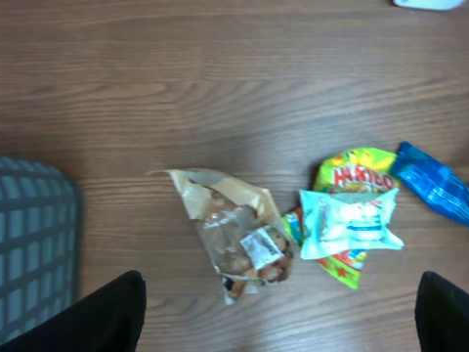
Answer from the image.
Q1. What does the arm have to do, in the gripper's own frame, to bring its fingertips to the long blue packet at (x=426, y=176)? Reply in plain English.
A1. It's 18.7 cm to the right, 10.2 cm down and 28.6 cm forward in the gripper's frame.

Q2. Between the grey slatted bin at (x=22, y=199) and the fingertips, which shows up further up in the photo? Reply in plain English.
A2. In the photo, the grey slatted bin at (x=22, y=199) appears further up.

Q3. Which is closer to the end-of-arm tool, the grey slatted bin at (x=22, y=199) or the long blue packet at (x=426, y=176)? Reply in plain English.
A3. That's the grey slatted bin.

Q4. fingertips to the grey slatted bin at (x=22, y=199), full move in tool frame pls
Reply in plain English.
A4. Measured from the fingertips in gripper coordinates, the grey slatted bin at (x=22, y=199) lies 22.6 cm to the left, 6.9 cm down and 17.1 cm forward.

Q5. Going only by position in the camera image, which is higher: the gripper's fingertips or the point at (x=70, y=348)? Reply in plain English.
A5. In the camera image, the gripper's fingertips appear higher than the point at (x=70, y=348).

